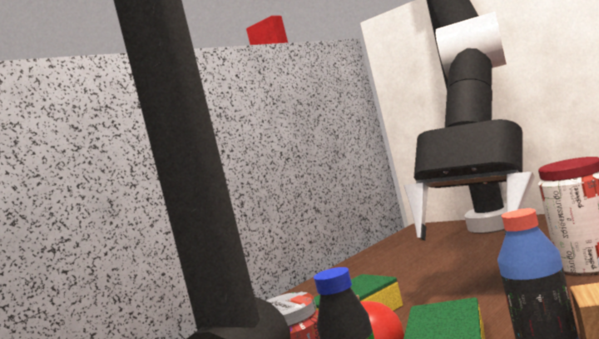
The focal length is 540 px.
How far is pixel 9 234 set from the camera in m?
0.679

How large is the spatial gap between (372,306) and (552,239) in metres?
0.299

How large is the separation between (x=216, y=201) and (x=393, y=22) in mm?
934

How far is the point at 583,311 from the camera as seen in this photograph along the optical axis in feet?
1.546

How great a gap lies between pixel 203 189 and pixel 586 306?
1.179ft

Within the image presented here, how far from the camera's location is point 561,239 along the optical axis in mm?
680

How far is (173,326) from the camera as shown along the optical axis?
2.691ft

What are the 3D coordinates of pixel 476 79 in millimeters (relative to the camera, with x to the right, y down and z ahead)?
(223, -113, 677)

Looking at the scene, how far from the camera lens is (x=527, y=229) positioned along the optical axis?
0.492 metres

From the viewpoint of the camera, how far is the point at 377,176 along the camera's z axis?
1225 mm

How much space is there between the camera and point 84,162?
0.758m

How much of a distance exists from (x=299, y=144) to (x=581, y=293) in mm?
645

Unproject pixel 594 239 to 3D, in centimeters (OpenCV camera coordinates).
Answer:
(36.1, 8.6, 65.7)

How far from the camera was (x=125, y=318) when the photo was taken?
2.523ft

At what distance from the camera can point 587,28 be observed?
90.9 cm

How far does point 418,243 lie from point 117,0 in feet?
2.730

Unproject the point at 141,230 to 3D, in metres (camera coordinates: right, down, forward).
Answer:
(-0.234, 0.090, 0.805)
